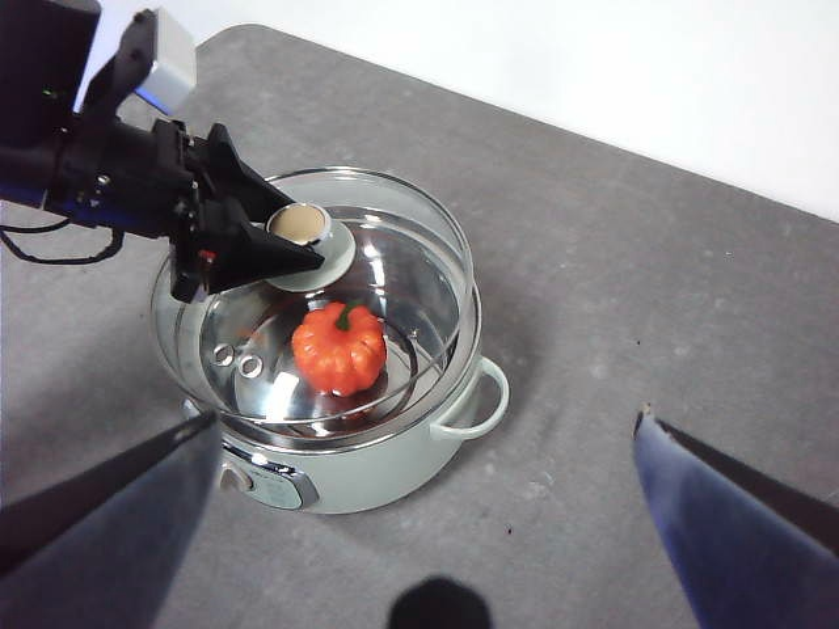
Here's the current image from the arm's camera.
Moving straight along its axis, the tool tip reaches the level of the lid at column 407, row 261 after 0.39 metres.
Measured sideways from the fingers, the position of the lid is 0.02 metres left.
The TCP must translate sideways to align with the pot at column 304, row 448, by 0.08 metres left.
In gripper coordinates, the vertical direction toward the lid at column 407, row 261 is down.
